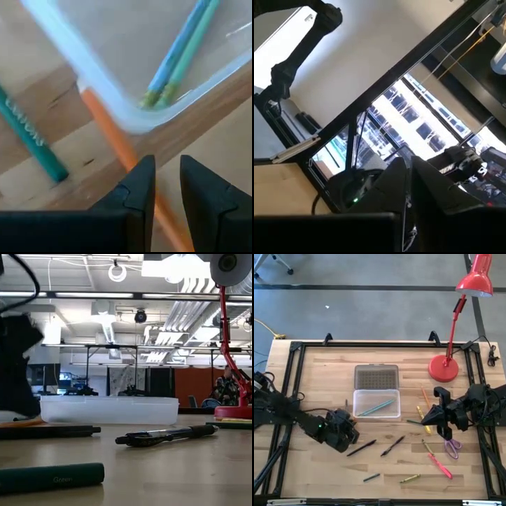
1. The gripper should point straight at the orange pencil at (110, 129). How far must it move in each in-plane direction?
1.3 inches to the left; 0.4 inches up
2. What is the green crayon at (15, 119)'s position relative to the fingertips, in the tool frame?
3.2 inches to the left; 0.7 inches up; 0.6 inches forward
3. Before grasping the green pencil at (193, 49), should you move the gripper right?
yep
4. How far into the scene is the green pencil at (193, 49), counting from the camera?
approx. 6.0 inches
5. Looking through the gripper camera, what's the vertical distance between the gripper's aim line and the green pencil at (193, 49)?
2.1 inches up
